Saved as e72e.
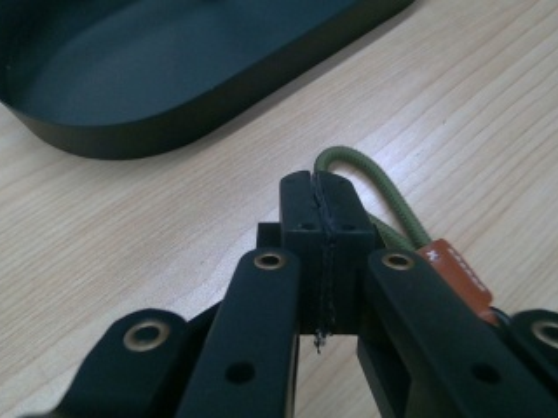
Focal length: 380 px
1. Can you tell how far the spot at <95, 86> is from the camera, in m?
0.22 metres
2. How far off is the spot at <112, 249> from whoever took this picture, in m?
0.18 metres
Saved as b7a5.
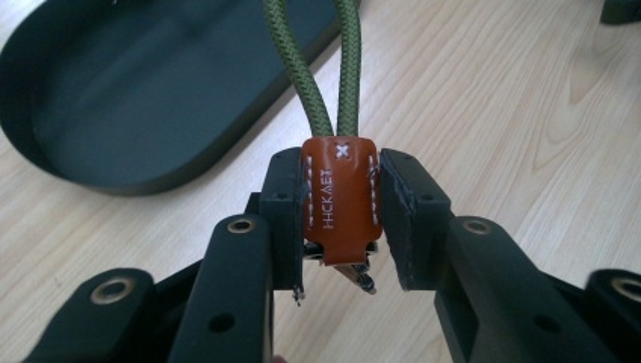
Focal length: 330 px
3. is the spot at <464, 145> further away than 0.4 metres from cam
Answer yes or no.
no
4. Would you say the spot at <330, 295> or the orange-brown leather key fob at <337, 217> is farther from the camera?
the spot at <330, 295>
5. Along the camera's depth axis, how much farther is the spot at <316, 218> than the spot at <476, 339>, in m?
0.03 metres
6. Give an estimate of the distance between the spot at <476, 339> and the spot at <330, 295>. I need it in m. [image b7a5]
0.16 metres
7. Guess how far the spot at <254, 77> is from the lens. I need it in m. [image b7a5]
0.25 metres
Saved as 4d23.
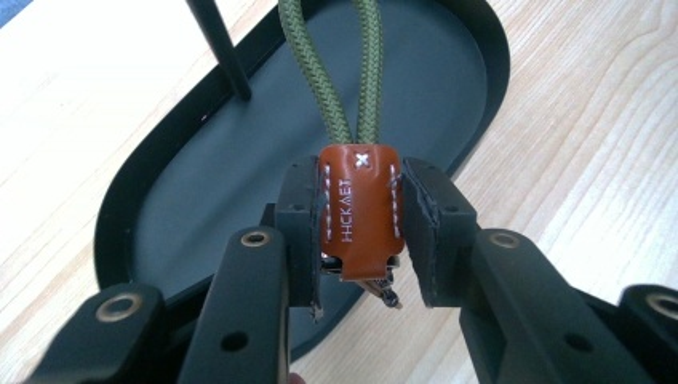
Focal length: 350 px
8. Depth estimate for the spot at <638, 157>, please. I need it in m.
0.24 metres
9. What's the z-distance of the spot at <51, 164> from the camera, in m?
0.23 metres
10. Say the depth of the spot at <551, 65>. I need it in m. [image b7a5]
0.27 metres
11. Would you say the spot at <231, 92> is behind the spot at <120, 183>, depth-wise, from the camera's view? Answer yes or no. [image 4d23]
yes
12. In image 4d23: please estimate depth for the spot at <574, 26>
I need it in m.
0.26 metres
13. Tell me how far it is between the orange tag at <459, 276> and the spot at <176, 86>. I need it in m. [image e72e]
0.18 metres
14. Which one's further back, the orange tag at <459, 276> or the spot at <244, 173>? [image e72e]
the spot at <244, 173>
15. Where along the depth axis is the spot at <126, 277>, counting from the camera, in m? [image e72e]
0.17 metres
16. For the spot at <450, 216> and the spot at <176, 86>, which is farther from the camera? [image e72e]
the spot at <176, 86>
